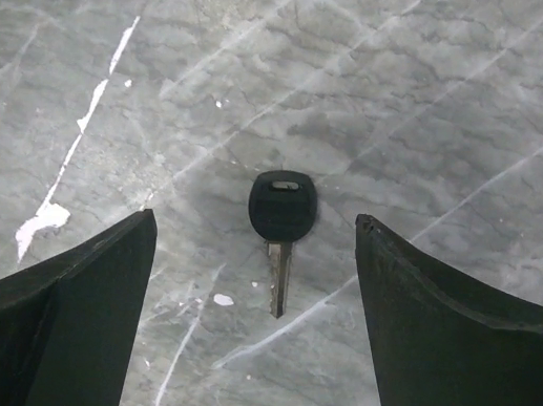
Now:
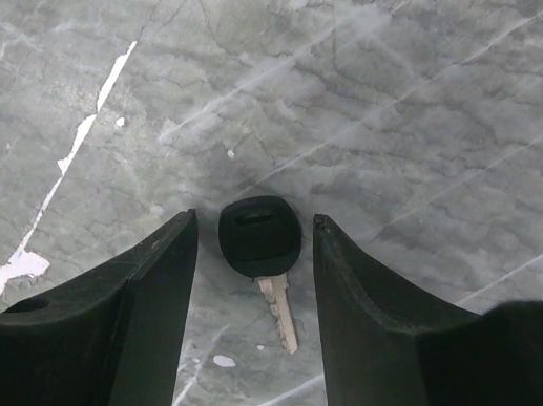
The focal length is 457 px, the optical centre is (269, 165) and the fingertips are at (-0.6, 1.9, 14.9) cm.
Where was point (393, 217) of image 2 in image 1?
[359, 151]
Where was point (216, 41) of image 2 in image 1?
[202, 11]
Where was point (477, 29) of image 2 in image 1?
out of view
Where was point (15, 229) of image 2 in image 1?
[42, 183]
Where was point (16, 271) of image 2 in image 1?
[42, 223]
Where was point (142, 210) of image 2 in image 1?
[147, 159]
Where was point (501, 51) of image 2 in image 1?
[431, 3]
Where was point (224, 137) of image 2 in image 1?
[212, 90]
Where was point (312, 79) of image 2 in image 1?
[280, 36]
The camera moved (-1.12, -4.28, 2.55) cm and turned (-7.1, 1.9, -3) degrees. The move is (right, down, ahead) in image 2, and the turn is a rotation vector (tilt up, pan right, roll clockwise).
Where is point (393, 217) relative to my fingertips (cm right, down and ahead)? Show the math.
In image 1: (359, 151)
Lens distortion: small
Without the rotation = (359, 151) rotated by (7.1, -1.9, 3) degrees = (346, 98)
Shift in y = 98 - 217 = -119 px
Pixels from centre = 98 - 165 = -67 px
Depth = (focal length · move down - pixels from centre · move ahead) / shift = (457 · (-4.28) - (-67) · 2.55) / (-119) = (-1955.96 - (-170.85)) / (-119) = -1785.11 / (-119) = 15.0 cm
Right of the camera = (x - centre x) · depth / focal length = (393 - 269) · 15.0 / 457 = 4.1 cm
Down from the camera = (y - centre y) · depth / focal length = (217 - 165) · 15.0 / 457 = 1.7 cm
From the fingertips = (right, down, depth) - fingertips = (4.1, 1.7, 15.0) - (-0.6, 1.9, 14.9) = (4.7, -0.2, 0.1) cm
Would closing now pinch that exact spot? maybe
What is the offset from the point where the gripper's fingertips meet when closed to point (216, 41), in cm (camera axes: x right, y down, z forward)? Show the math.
In image 1: (202, 11)
Lens distortion: small
Without the rotation = (202, 11) rotated by (7.1, -1.9, 3) degrees = (193, -60)
Shift in y = -60 - 41 = -101 px
Pixels from centre = -60 - 165 = -225 px
Depth = (focal length · move down - pixels from centre · move ahead) / shift = (457 · (-4.28) - (-225) · 2.55) / (-101) = (-1955.96 - (-573.75)) / (-101) = -1382.21 / (-101) = 13.7 cm
Right of the camera = (x - centre x) · depth / focal length = (216 - 269) · 13.7 / 457 = -1.6 cm
Down from the camera = (y - centre y) · depth / focal length = (41 - 165) · 13.7 / 457 = -3.7 cm
From the fingertips = (right, down, depth) - fingertips = (-1.6, -3.7, 13.7) - (-0.6, 1.9, 14.9) = (-1.0, -5.6, -1.2) cm
Would closing now pinch that exact spot? no
